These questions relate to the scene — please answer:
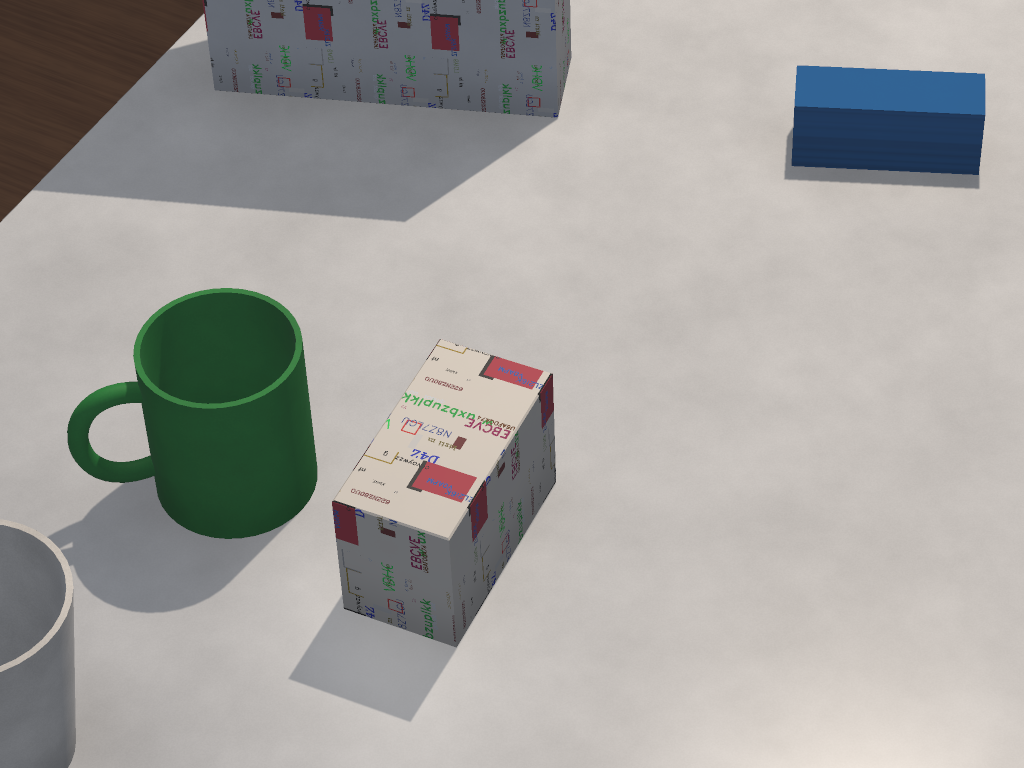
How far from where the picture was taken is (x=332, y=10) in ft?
5.153

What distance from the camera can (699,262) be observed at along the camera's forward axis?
152.0cm

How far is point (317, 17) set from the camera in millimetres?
1576

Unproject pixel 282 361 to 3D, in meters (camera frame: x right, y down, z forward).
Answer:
(-0.109, -0.011, 1.406)

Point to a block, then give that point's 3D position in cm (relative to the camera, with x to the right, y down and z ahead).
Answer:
(888, 119), at (19.5, -13.7, 153.8)

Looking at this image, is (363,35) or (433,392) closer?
(433,392)

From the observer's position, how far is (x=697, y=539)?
1.391 meters

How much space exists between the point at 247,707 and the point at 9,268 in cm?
32.0

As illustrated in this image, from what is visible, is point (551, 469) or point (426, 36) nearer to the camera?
point (551, 469)

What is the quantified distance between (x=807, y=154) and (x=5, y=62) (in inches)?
52.28

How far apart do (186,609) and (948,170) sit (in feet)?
1.559

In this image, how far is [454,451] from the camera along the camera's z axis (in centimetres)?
133.1

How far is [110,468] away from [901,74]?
469 mm

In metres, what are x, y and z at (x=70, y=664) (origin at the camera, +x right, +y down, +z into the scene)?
(-0.188, 0.119, 1.264)

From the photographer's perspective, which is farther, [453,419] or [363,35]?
[363,35]

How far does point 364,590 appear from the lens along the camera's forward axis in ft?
4.428

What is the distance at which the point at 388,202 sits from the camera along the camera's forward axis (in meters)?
1.559

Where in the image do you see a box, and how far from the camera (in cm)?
[446, 492], 131.4 cm

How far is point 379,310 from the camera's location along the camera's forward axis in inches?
59.17
